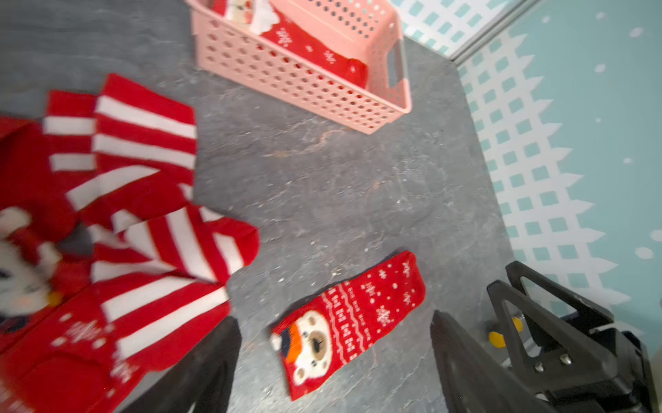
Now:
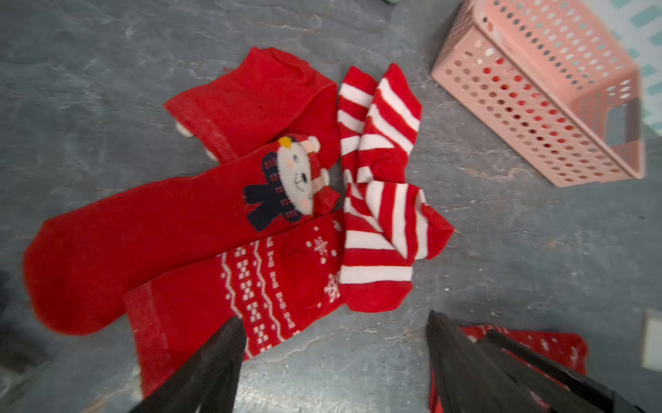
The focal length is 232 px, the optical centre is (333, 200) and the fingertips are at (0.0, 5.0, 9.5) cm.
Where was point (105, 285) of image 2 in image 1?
out of view
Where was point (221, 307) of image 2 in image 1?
out of view
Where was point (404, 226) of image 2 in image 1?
[200, 251]
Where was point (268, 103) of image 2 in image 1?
out of view
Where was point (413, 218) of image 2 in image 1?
[210, 236]
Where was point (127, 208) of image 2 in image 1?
out of view
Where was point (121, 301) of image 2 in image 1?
out of view
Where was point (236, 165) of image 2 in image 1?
out of view
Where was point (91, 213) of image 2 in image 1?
out of view
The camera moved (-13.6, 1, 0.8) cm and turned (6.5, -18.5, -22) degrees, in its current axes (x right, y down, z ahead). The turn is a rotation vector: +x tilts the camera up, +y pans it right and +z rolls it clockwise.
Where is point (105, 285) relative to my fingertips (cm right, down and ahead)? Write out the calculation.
Match in image 1: out of view, so can't triangulate
Depth ~ 16.1 cm
Right of the camera ~ -15.9 cm
Down from the camera ~ 5.6 cm
From the fingertips = (right, down, depth) - fingertips = (-15.9, 5.6, 16.1) - (0.0, 5.0, 9.5) = (-15.9, 0.6, 6.6) cm
Is that point where the fingertips would close? no
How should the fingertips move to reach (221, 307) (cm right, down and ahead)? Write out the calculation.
Match in image 1: out of view, so can't triangulate
Depth ~ 17.5 cm
Right of the camera ~ -8.5 cm
Down from the camera ~ 7.6 cm
From the fingertips = (right, down, depth) - fingertips = (-8.5, 7.6, 17.5) - (0.0, 5.0, 9.5) = (-8.5, 2.6, 8.0) cm
Is that point where the fingertips would close? no
